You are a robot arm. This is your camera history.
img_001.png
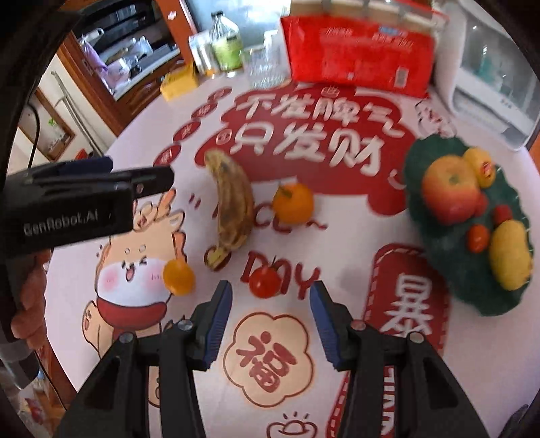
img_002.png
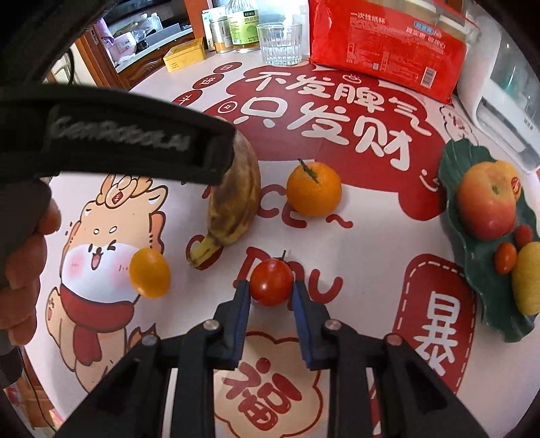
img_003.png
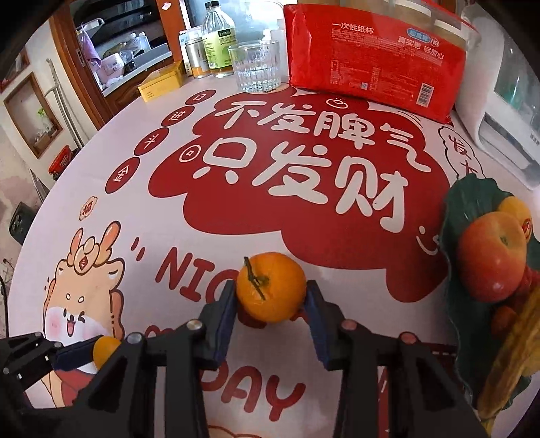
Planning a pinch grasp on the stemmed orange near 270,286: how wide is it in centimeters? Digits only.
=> 3.7
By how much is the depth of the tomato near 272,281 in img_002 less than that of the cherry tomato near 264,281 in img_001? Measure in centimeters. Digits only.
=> 5.2
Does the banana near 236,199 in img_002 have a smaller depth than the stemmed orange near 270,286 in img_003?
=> Nope
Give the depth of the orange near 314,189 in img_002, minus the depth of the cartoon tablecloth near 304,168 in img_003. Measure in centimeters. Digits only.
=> -5.3
